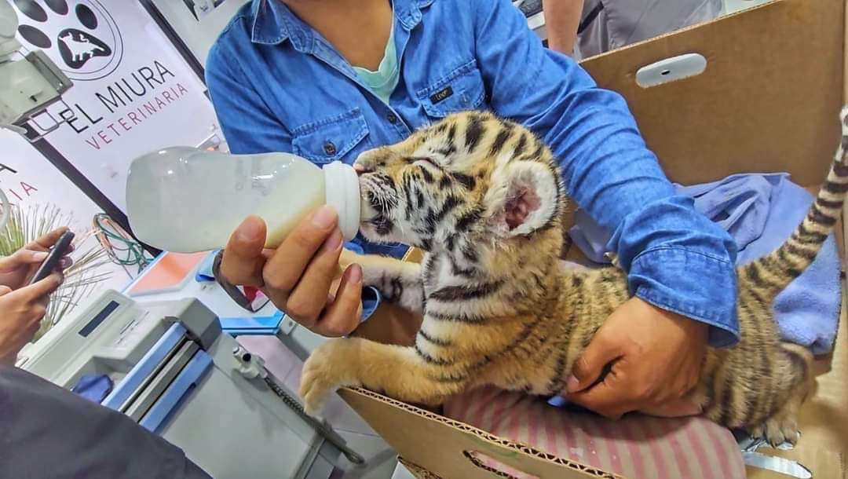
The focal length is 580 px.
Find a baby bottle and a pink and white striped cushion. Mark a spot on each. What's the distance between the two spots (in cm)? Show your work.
Baby bottle: at (232, 195), depth ≈ 44.3 cm
Pink and white striped cushion: at (604, 436), depth ≈ 52.4 cm
Offset across the image ≈ 37.8 cm
Depth offset = 52.4 − 44.3 = 8.1 cm
Total distance = √(offset across the image² + depth offset²) = √(37.8² + 8.1²) = 38.7 cm
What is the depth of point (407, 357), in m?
0.54
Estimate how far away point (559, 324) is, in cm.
52.8
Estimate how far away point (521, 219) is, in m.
0.44
